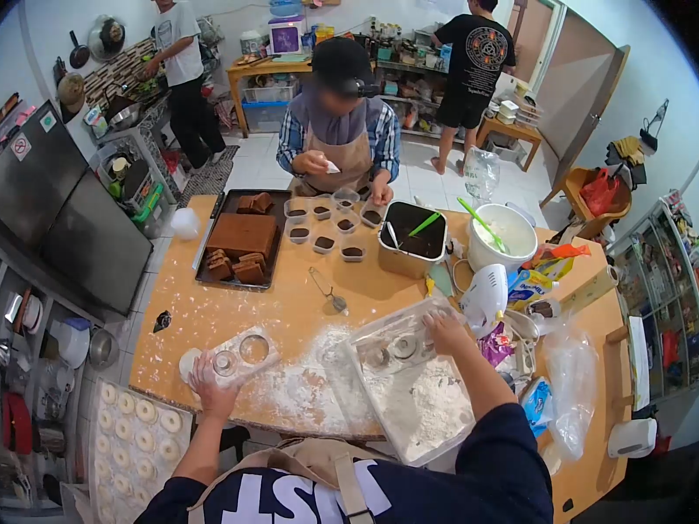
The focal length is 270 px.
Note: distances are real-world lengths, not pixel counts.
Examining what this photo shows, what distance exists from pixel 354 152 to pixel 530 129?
226.2 centimetres

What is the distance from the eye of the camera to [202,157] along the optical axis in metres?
1.864

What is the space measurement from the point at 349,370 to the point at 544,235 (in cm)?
212.2

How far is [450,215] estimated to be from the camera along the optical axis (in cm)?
92.5

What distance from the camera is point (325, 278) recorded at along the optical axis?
74.8 centimetres

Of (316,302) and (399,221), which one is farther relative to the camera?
(399,221)

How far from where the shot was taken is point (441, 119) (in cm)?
185.1

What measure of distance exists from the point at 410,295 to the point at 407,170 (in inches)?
62.54

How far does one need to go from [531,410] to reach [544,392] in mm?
65

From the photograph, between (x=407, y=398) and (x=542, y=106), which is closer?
(x=407, y=398)

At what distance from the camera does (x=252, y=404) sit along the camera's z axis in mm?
563

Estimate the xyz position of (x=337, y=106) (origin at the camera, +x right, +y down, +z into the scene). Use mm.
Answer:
(-26, -426, 648)

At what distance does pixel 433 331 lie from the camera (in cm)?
58.7

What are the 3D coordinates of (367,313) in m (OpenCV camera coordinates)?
(0.048, 0.135, 0.702)

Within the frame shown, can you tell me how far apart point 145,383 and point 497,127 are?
283.9 cm

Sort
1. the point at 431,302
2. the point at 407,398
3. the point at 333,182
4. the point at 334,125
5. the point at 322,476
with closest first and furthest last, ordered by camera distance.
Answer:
the point at 322,476
the point at 407,398
the point at 431,302
the point at 334,125
the point at 333,182

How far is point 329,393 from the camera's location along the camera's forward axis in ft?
1.938

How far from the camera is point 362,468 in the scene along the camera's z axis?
0.786 feet

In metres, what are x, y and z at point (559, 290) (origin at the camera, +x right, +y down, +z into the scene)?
(0.668, 0.082, 0.658)

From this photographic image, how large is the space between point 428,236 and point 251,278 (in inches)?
20.83

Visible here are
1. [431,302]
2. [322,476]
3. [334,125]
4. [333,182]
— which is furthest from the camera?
[333,182]

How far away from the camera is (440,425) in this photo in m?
0.545

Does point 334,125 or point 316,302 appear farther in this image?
point 334,125
